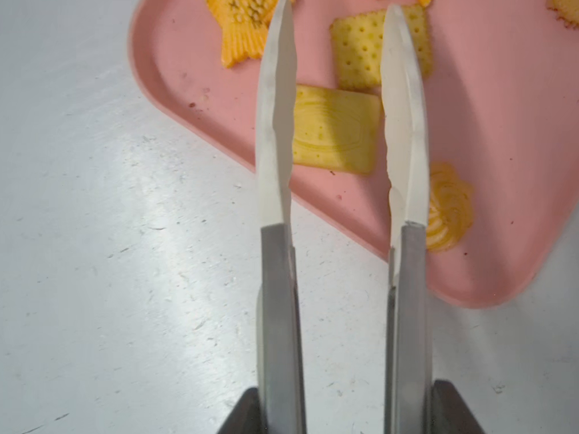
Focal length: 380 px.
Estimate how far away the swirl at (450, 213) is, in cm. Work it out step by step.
Actual size ≈ 3.7 cm
Endpoints: (449, 248), (453, 167)
Size in the image = sqrt((453 - 449)^2 + (248 - 167)^2) = 81 px
Distance = focal length * actual size / size in the image = 380 * 3.7 / 81 = 17.4 cm
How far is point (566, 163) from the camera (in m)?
0.195
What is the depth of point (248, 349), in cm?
19.1
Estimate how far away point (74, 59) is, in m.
0.194
